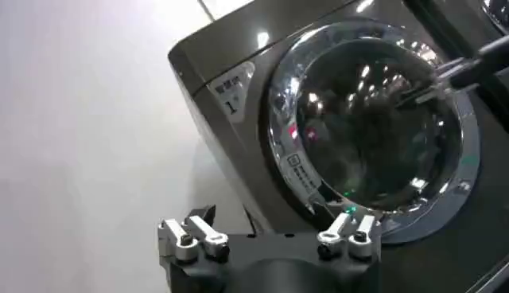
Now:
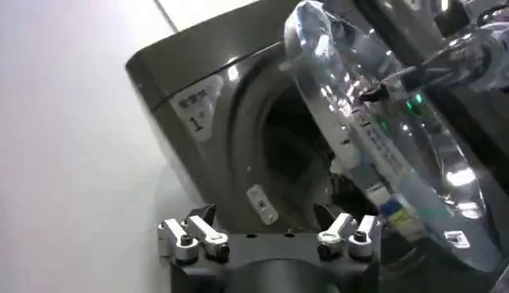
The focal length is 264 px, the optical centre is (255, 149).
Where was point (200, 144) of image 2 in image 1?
[235, 126]
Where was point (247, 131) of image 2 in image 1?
[278, 113]
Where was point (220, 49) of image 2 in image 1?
[252, 36]
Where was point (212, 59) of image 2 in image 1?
[245, 45]
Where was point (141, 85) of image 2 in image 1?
[181, 73]
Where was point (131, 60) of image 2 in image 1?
[173, 49]
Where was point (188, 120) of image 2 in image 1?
[224, 104]
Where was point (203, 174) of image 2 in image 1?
[238, 153]
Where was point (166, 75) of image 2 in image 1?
[204, 63]
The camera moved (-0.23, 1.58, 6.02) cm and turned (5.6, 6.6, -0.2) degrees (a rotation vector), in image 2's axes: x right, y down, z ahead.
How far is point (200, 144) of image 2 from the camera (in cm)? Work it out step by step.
In image 1: (235, 126)
Lens distortion: small
Corrected for the turn = (235, 126) rotated by (-5.6, -6.6, 0.2) degrees = (204, 152)
Shift in y = 152 − 144 = 8 px, too small to triangulate
Depth by eye ≈ 56.2 cm
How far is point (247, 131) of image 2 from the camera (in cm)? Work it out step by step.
In image 1: (278, 113)
Lens distortion: small
Corrected for the turn = (278, 113) rotated by (-5.6, -6.6, 0.2) degrees = (248, 139)
Shift in y = 139 − 131 = 8 px, too small to triangulate
Depth by eye ≈ 59.3 cm
